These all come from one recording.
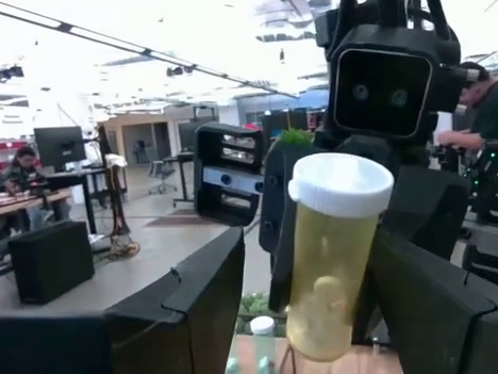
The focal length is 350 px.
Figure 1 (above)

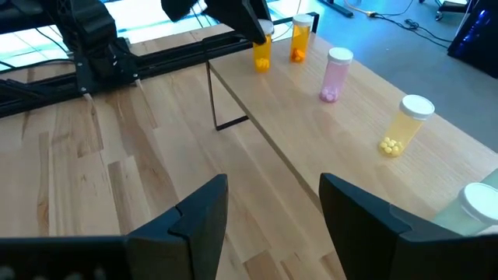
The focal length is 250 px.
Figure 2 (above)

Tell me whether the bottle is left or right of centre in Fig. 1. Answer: right
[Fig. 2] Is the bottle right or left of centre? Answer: right
